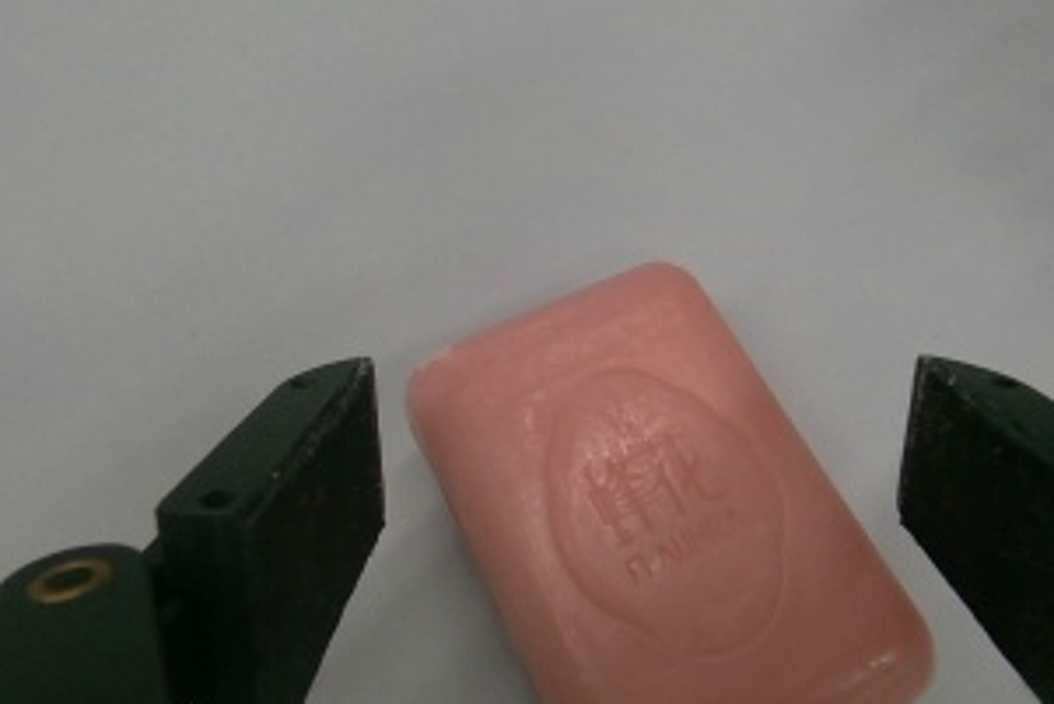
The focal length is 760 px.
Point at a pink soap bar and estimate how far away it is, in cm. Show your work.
Position in the image: (716, 625)
Opposite edges: (501, 616), (818, 468)
Span in pixels = √((818 - 501)² + (616 - 468)²) = 350 px
Actual span ≈ 5.1 cm
Depth = focal length × actual span / span in pixels = 760 × 5.1 / 350 = 11.1 cm
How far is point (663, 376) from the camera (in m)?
0.118
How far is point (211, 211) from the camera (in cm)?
16.0
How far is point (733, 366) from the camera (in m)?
0.120
